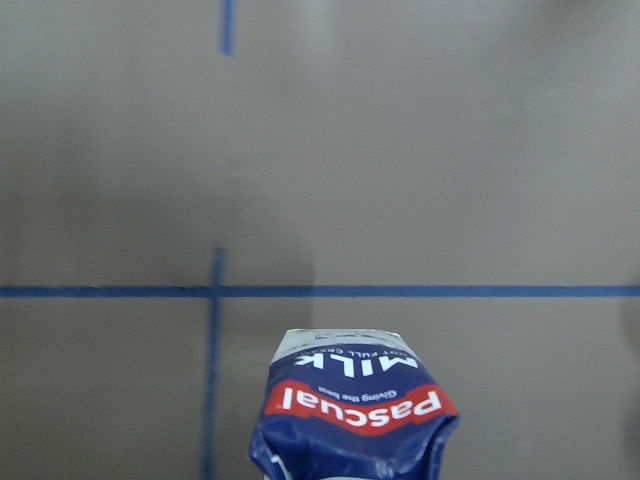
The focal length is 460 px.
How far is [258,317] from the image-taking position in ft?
1.24

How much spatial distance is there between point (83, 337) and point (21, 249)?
3.47 inches

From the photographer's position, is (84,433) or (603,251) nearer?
(84,433)

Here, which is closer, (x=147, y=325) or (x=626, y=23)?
(x=147, y=325)

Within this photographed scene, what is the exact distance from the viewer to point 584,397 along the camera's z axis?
390mm

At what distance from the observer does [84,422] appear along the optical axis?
371 millimetres

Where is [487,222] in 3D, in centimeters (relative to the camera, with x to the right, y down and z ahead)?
(14.2, -1.7, 39.4)

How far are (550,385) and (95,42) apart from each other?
0.48 m

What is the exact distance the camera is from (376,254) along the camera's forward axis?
15.17 inches

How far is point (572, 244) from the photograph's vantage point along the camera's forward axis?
396 mm

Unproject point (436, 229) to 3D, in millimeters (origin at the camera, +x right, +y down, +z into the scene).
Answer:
(98, -10, 389)

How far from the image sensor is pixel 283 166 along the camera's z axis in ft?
1.26

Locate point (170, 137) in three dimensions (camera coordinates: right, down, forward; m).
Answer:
(-0.123, -0.086, 0.382)

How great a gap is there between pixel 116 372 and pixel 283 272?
0.15m

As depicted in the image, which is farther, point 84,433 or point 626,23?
point 626,23

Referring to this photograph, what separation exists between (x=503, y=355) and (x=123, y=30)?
16.41 inches

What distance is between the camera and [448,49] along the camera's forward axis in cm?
39.6

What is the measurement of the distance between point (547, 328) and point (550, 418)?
0.07 m

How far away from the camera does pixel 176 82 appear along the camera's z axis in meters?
0.38

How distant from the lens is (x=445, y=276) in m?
0.39

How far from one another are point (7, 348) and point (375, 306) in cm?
30.0
